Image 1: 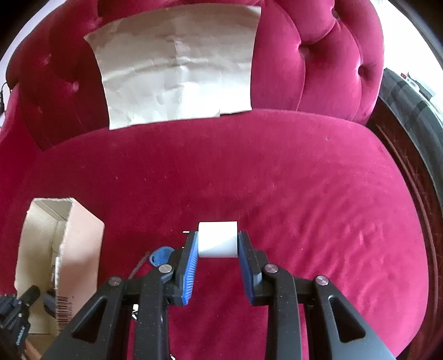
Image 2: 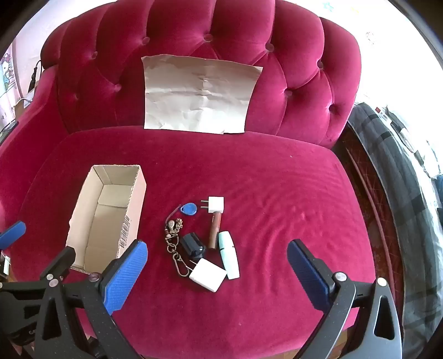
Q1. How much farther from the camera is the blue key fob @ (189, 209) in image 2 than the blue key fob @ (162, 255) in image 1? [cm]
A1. 16.7 centimetres

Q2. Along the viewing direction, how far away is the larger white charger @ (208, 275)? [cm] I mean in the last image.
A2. approximately 25.5 centimetres

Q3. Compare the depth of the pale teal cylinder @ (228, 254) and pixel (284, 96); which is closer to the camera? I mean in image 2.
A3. the pale teal cylinder @ (228, 254)

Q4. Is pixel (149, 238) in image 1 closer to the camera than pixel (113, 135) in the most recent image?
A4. yes

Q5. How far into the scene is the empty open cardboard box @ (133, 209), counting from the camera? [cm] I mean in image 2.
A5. approximately 26.7 centimetres

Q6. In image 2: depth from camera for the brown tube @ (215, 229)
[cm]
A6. approximately 31.0 centimetres

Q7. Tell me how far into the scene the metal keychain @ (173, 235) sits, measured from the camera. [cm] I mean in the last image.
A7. approximately 30.4 centimetres

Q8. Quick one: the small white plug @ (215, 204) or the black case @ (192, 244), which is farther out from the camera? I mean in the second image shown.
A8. the small white plug

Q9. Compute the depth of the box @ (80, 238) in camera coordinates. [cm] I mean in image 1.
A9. approximately 13.6 centimetres

